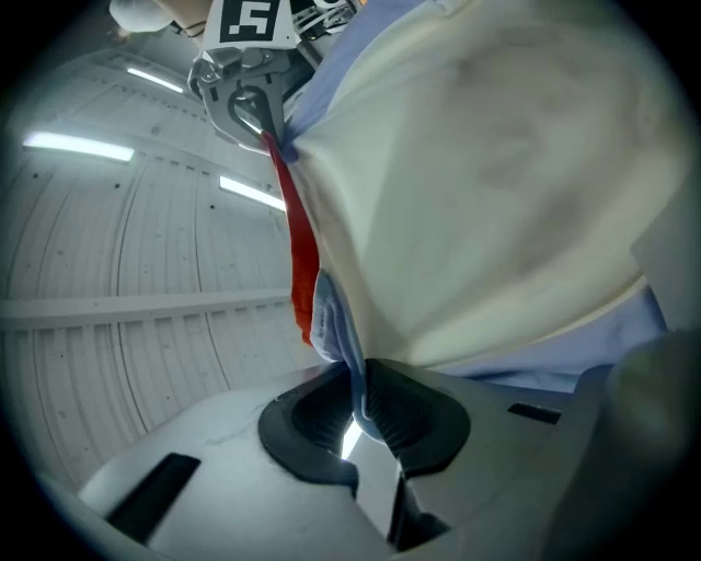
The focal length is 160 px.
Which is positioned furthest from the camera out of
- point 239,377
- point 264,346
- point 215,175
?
point 215,175

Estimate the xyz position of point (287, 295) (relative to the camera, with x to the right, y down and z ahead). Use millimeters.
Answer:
(-752, 168, 1777)

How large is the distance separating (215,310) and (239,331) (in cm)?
28.7

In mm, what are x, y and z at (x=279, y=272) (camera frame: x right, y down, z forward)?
(-1004, -109, 2113)

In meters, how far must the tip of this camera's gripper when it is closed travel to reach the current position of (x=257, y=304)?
1.69

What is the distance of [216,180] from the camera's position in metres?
1.75

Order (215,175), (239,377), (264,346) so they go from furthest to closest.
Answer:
(215,175) → (264,346) → (239,377)

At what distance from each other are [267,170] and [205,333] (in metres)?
3.61

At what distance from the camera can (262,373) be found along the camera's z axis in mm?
1277

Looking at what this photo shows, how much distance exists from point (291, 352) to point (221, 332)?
2.470ft

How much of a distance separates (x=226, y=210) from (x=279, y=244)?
35.33 inches

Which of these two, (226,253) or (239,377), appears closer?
(239,377)

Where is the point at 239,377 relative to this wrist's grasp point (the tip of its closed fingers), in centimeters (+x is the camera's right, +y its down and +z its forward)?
(-96.3, 75.3, 98.3)

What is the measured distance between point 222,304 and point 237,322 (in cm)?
26.2

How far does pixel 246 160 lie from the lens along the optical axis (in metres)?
2.57

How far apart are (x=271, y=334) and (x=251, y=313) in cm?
29.4

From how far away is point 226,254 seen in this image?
1528 millimetres

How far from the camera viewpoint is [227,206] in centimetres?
178.9

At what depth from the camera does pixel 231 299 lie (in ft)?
3.97

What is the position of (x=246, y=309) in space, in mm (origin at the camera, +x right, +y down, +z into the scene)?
(-1071, 292, 1469)

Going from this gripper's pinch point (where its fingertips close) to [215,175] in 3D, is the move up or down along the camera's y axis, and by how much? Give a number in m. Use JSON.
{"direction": "up", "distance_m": 1.572}

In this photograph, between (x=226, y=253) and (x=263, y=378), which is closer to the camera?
(x=263, y=378)

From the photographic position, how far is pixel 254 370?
1.23 meters

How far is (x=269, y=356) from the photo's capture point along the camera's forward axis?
142.8 centimetres

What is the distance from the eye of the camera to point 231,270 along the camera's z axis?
1514 mm
